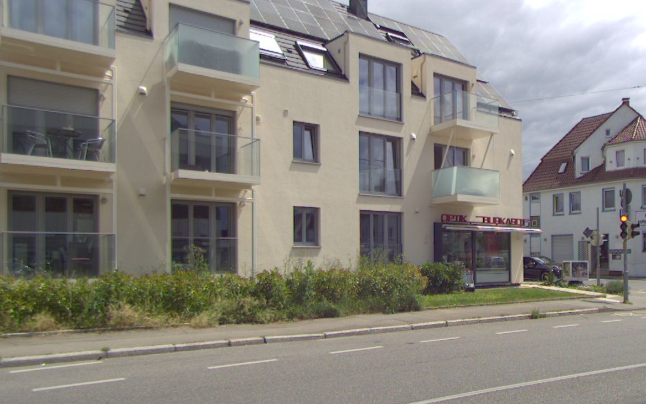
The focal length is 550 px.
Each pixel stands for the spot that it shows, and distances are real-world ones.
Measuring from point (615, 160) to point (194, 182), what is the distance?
3733 centimetres

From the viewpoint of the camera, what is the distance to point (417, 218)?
69.2ft

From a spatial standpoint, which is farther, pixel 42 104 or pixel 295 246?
pixel 295 246

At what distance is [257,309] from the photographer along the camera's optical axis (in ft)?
41.1

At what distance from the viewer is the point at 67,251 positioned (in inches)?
587

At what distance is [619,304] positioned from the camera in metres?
16.8

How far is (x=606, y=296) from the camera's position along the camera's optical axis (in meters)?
18.8

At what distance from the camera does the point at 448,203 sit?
2196 cm

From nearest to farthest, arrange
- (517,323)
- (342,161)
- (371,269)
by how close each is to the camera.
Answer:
1. (517,323)
2. (371,269)
3. (342,161)

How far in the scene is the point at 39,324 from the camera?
10.6 metres

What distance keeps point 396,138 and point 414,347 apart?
1286cm

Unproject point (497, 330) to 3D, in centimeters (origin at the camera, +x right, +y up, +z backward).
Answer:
(373, -262, -1115)

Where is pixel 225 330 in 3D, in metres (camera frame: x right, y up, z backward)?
(-1.91, -2.46, -10.99)

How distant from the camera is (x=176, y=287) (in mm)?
11974

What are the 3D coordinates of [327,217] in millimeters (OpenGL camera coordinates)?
(186, -537, -19075)

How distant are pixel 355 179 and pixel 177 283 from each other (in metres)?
9.23

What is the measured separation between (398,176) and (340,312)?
8664 millimetres

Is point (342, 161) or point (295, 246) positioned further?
point (342, 161)

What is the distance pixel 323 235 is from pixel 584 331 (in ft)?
32.7

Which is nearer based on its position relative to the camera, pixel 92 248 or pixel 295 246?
pixel 92 248

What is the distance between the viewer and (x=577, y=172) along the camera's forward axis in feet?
145

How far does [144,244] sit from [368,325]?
24.4 feet

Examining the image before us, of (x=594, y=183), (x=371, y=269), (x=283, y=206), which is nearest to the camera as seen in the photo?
(x=371, y=269)
